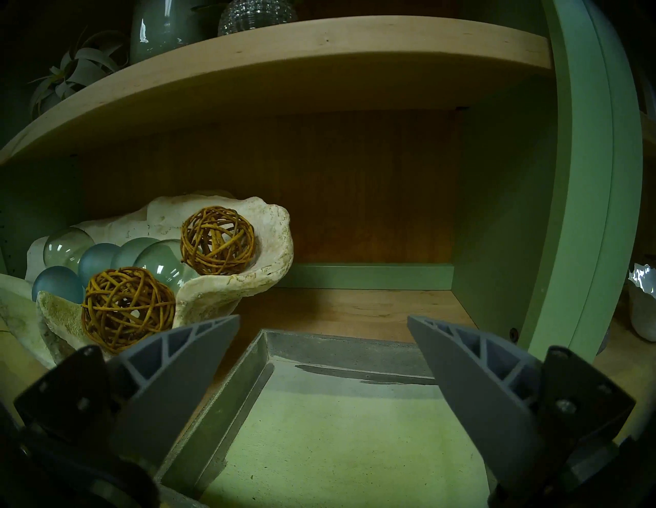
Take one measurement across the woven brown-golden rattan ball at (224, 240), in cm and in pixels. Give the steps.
Real size ~ 7.3 cm
Opposite edges: (181, 240), (255, 240)
Size in pixels = 255 - 181 = 74 px
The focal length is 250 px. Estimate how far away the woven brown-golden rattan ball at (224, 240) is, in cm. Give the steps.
Distance = focal length * real size / size in pixels = 250 * 7.3 / 74 = 24.7 cm
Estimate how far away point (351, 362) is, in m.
0.303
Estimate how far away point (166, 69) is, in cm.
18.3
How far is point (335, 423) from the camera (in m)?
0.237
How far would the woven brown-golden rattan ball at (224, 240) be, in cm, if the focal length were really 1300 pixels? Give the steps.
Distance = focal length * real size / size in pixels = 1300 * 7.3 / 74 = 128.2 cm
